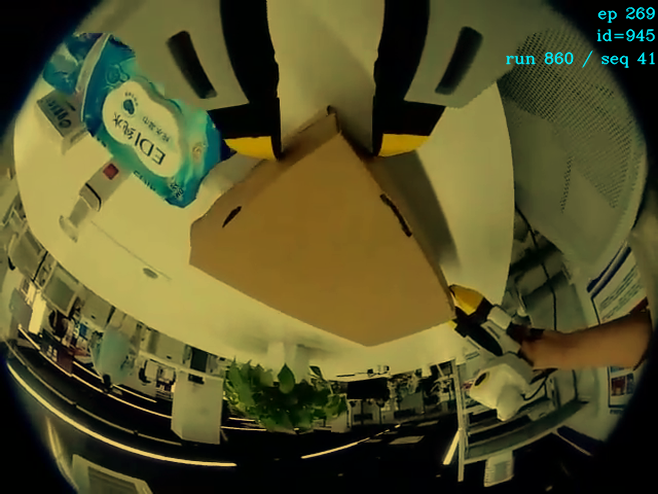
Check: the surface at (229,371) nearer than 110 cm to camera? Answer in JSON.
{"result": true}

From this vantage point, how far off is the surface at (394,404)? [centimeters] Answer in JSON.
{"result_cm": 488.7}

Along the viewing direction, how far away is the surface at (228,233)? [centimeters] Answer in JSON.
{"result_cm": 12.7}

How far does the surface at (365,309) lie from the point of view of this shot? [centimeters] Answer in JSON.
{"result_cm": 21.4}

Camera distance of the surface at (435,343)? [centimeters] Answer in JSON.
{"result_cm": 72.3}

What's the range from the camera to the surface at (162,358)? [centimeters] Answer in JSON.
{"result_cm": 195.0}

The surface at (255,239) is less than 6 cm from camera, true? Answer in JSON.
{"result": false}

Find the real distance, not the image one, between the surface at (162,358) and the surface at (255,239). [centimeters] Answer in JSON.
{"result_cm": 311.6}

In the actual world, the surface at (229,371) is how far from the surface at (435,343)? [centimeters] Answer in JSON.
{"result_cm": 73.6}

